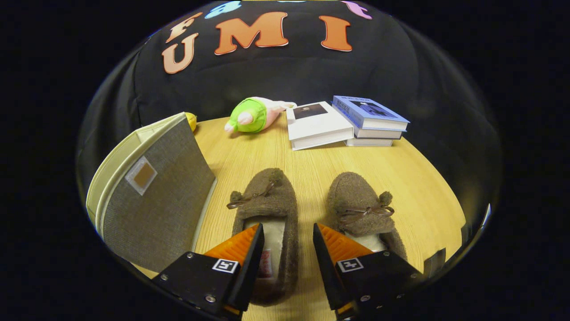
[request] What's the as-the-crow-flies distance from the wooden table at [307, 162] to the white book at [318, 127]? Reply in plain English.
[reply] It comes to 11.8 cm.
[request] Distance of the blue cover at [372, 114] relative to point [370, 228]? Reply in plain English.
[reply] The distance is about 33.2 cm.
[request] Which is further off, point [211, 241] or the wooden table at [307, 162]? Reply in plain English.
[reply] The farther one is the wooden table at [307, 162].
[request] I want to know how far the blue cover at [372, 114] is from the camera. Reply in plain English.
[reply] Somewhere near 31.6 cm.
